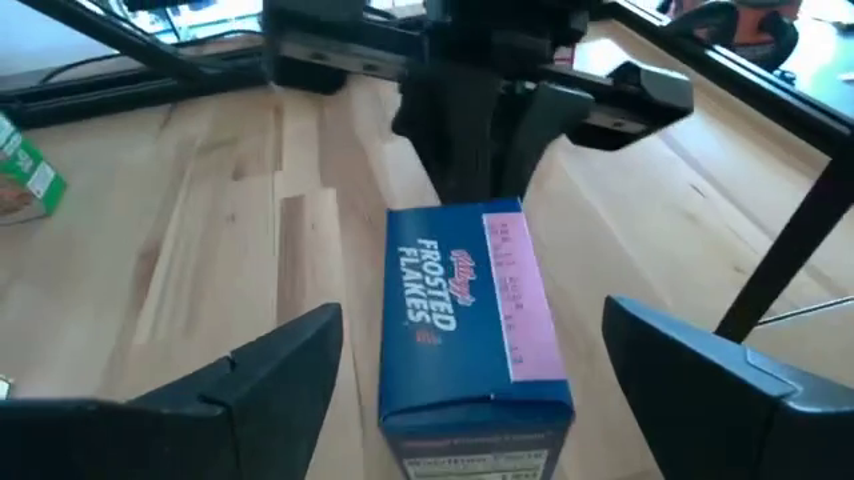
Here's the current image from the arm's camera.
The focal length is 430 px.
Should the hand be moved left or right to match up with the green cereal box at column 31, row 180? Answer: Hmm, left.
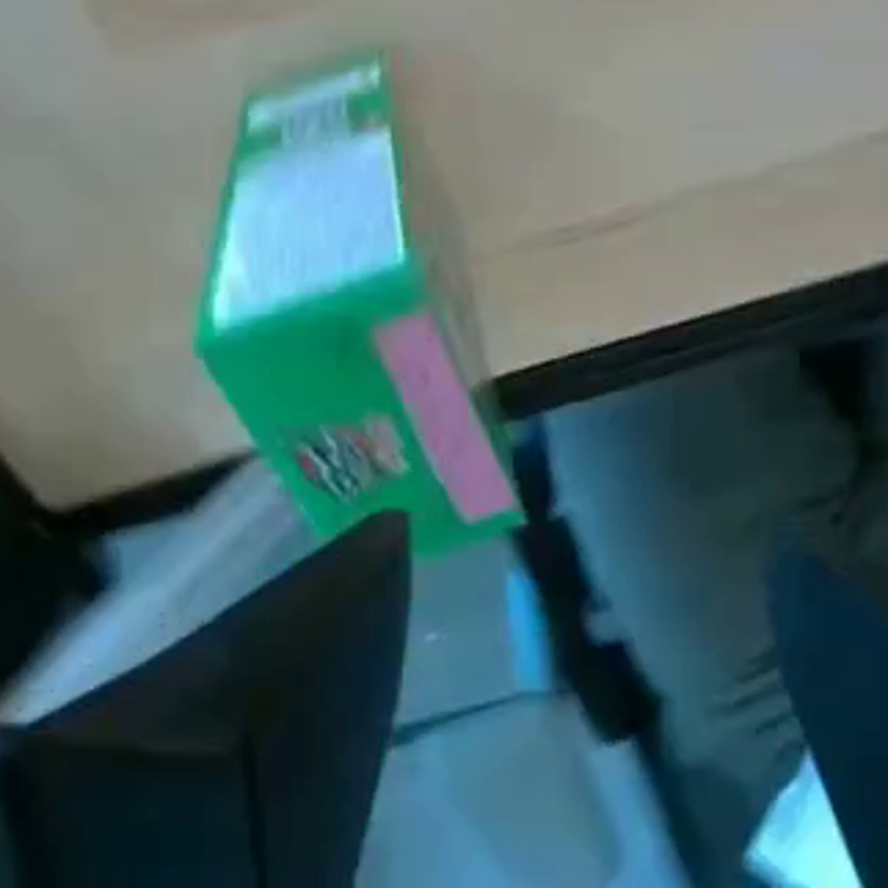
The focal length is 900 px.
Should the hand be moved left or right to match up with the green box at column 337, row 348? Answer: Hmm, left.
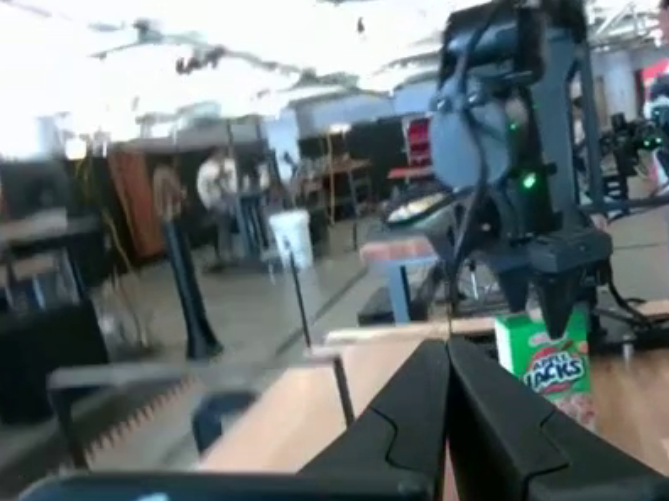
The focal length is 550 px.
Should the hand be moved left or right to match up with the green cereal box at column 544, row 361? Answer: Hmm, right.
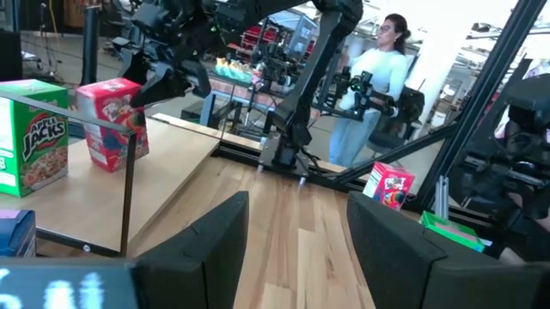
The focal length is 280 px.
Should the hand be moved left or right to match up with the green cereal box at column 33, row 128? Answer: Hmm, left.
